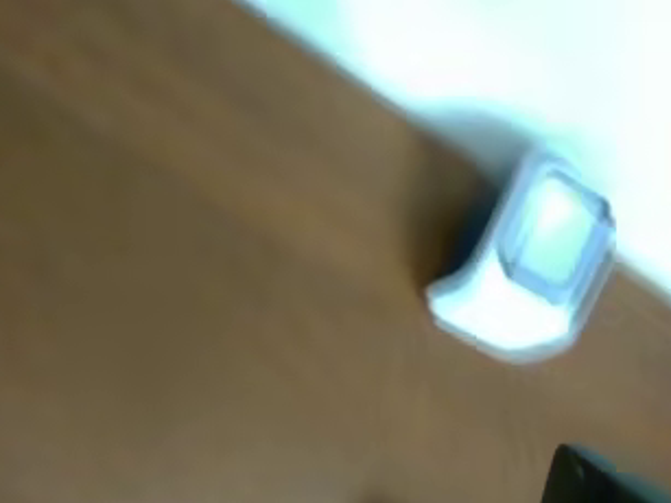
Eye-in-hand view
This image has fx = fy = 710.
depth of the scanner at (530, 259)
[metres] Roughly 0.527 meters
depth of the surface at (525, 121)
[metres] Roughly 0.563 meters
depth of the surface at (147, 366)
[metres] Roughly 0.441 meters
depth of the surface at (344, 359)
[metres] Roughly 0.517 meters
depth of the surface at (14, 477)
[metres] Roughly 0.387 meters
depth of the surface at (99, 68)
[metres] Roughly 0.459 meters
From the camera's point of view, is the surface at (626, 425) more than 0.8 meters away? No
